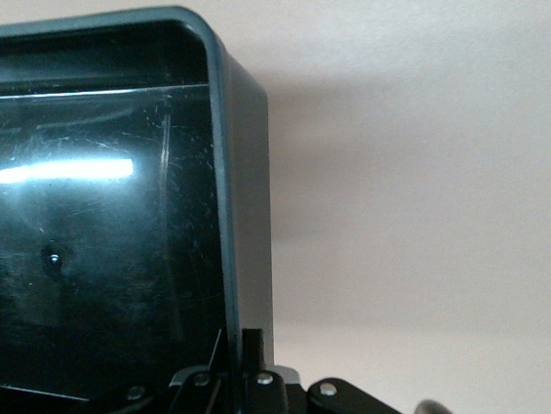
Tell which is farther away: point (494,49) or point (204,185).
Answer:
point (494,49)
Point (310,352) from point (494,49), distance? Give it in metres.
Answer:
0.327 metres
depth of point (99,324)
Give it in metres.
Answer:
0.260 metres
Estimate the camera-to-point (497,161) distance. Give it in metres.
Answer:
0.316 metres
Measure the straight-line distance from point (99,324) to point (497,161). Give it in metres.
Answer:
0.336 metres
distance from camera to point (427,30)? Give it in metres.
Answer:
0.293 metres
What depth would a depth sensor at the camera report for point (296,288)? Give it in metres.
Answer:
0.381 metres
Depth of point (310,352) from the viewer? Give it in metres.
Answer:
0.404 metres
